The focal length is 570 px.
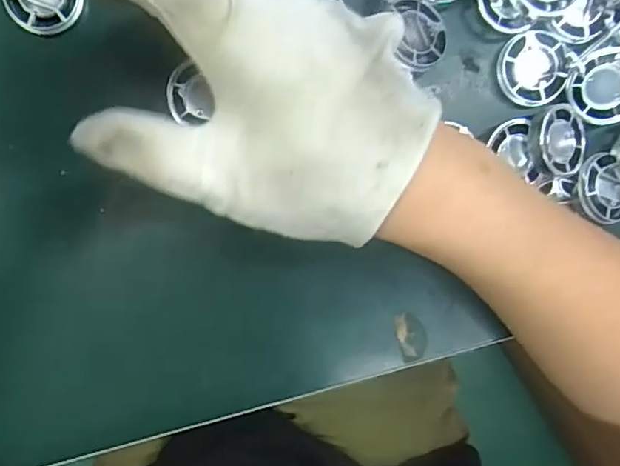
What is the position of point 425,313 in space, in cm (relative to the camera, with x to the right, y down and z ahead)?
(6.6, 4.6, 32.6)

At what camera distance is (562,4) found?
31.4 cm

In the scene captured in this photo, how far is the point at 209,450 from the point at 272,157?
28.4cm

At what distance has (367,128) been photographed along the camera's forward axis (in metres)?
0.201

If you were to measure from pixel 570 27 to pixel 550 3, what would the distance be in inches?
0.84

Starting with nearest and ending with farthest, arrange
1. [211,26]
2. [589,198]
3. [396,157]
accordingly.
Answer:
[211,26] → [396,157] → [589,198]

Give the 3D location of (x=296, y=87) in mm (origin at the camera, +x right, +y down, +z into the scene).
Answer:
(-5, -48, 191)

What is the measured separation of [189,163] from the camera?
20.3 cm

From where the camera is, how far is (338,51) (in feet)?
0.656

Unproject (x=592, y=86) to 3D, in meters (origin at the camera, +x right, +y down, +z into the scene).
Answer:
(0.156, -0.081, 0.328)

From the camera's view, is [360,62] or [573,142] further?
[573,142]

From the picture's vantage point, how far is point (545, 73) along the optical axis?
0.326m

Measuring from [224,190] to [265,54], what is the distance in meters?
0.049

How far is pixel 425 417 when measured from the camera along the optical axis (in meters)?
0.442

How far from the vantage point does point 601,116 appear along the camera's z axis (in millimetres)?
327

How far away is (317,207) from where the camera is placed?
8.24 inches

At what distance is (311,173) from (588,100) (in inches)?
8.05

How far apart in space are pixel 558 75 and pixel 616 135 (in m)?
0.047

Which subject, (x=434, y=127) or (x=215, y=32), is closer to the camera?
(x=215, y=32)

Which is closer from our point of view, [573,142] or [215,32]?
[215,32]

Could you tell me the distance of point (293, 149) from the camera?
198mm

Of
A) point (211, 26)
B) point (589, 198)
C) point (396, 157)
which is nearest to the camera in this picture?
point (211, 26)

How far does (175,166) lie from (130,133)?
0.019 metres
